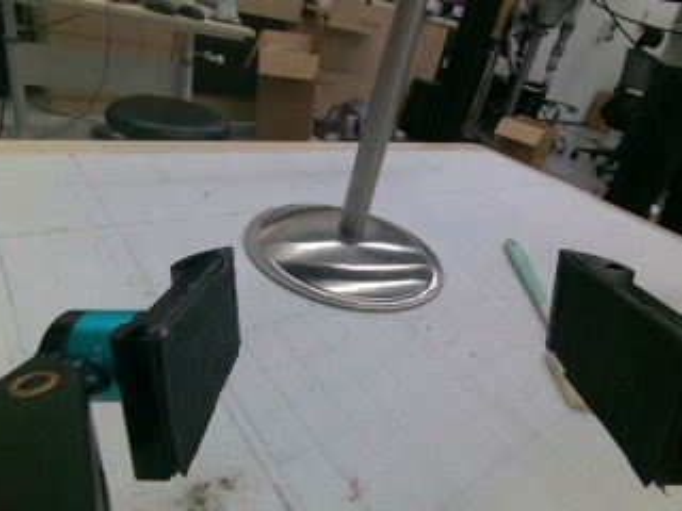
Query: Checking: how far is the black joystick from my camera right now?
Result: I can't find the black joystick in this picture.
Query: Tell me how far into the scene the spot at pixel [597, 431] sits, measured from the camera.
Result: 23.6 centimeters.
Query: Where in the image can you see the brush handle?
Result: [527, 279]
